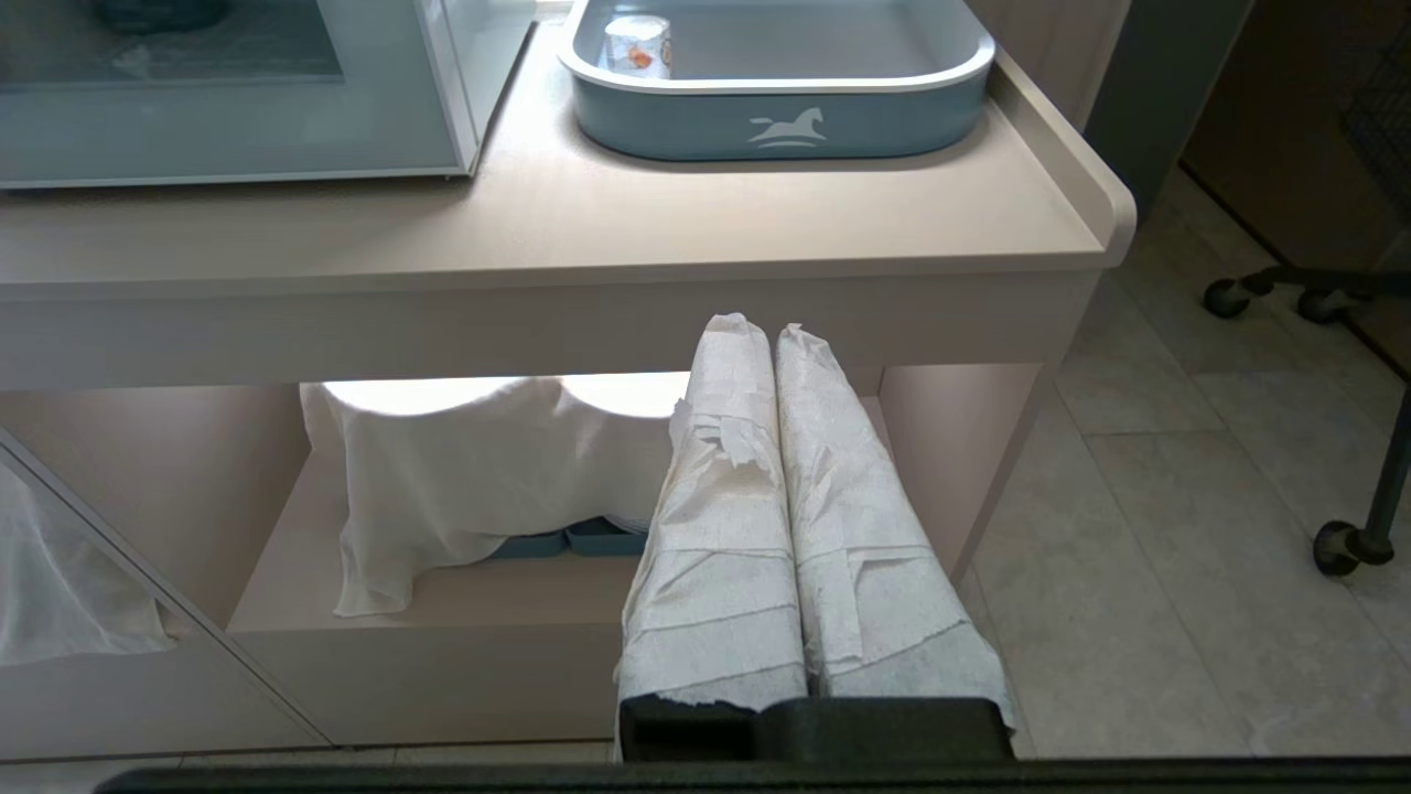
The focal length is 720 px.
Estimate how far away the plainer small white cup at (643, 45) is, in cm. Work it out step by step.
Physical size ≈ 5.2 cm
Endpoints: (604, 42), (670, 48)
Apparent size = sqrt((670 - 604)^2 + (48 - 42)^2) = 66 px
Depth = focal length * physical size / apparent size = 720 * 5.2 / 66 = 56.7 cm
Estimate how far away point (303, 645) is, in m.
0.826
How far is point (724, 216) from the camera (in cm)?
48.2
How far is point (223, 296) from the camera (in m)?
0.455
